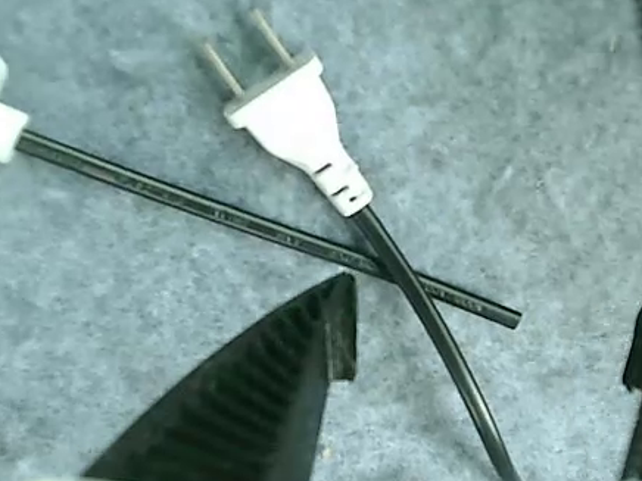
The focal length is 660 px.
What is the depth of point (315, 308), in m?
0.113
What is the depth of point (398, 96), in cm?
16.2
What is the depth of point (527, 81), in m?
0.170
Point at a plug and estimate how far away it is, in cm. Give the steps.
Position in the image: (289, 112)
Endpoints: (266, 149), (321, 81)
Size in the image = sqrt((321 - 266)^2 + (149 - 81)^2) = 87 px
Real size: about 2.0 cm
Depth = focal length * real size / size in the image = 660 * 2.0 / 87 = 15.2 cm
